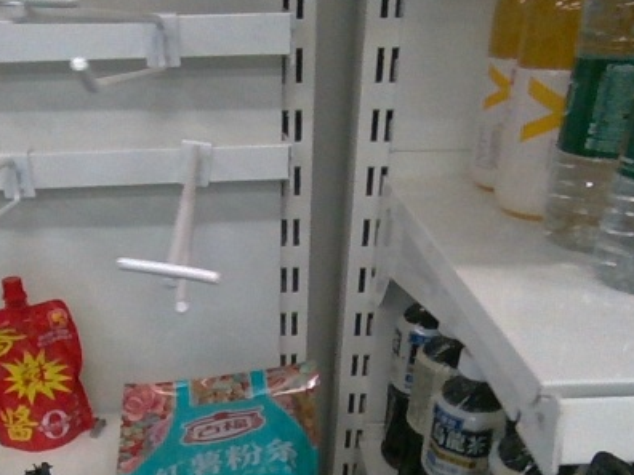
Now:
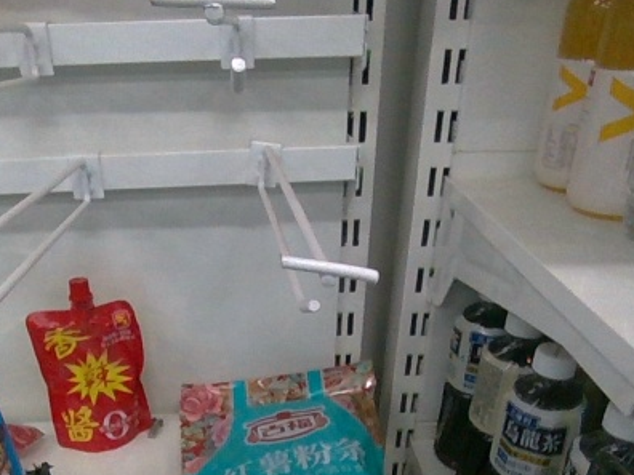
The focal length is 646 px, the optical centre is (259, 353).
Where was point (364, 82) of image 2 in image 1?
[297, 80]
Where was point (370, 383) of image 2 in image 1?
[314, 383]
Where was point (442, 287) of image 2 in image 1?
[382, 287]
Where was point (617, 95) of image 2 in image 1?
[534, 94]
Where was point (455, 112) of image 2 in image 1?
[390, 111]
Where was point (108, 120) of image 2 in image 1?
[37, 119]
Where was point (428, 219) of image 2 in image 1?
[368, 219]
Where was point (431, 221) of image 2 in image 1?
[371, 220]
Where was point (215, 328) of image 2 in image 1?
[157, 328]
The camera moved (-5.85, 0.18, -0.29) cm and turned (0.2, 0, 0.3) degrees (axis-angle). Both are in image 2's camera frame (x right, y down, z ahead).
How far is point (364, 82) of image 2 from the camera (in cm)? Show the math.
In image 1: (297, 80)
Lens distortion: small
Without the rotation = (297, 80) rotated by (-0.2, 0, -0.3) degrees = (296, 82)
Parallax in x = 296 − 364 = -68 px
Pixels from centre = 296 − 259 = 37 px
Depth = (focal length × move right − pixels from centre × move ahead) / parallax = (646 × (-5.85) − 37 × (-0.29)) / (-68) = (-3779.1 − (-10.73)) / (-68) = -3768.37 / (-68) = 55.4 cm
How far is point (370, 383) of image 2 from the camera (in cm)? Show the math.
In image 1: (314, 383)
Lens distortion: small
Without the rotation = (314, 383) rotated by (-0.2, 0, -0.3) degrees = (314, 385)
Parallax in x = 314 − 370 = -56 px
Pixels from centre = 314 − 259 = 55 px
Depth = (focal length × move right − pixels from centre × move ahead) / parallax = (646 × (-5.85) − 55 × (-0.29)) / (-56) = (-3779.1 − (-15.95)) / (-56) = -3763.15 / (-56) = 67.2 cm
